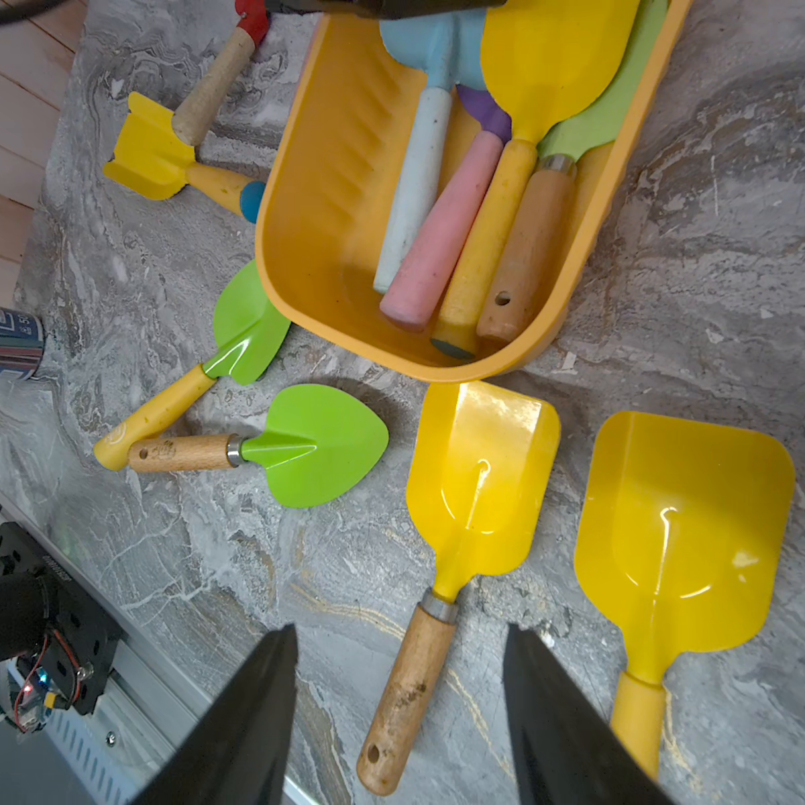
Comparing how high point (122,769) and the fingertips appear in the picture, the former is lower.
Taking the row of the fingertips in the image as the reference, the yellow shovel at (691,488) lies above it.
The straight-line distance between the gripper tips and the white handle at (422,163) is 21.8 cm.
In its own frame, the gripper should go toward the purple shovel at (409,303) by 0.1 cm to the right and 2.7 cm up.
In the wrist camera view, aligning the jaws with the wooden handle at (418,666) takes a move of 0.6 cm to the right and 11.8 cm down.
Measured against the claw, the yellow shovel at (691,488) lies right.
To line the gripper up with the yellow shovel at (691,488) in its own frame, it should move 11.6 cm to the right and 2.5 cm down.
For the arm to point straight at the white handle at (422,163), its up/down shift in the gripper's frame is 8.5 cm up.
